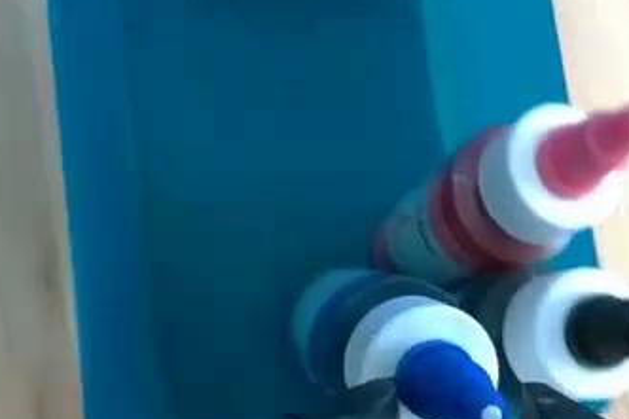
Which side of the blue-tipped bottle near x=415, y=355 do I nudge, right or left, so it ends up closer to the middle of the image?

right

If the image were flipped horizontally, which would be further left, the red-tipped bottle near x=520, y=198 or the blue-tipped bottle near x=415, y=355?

the red-tipped bottle

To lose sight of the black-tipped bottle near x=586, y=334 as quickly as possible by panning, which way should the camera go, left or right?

left

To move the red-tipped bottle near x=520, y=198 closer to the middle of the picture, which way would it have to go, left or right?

left

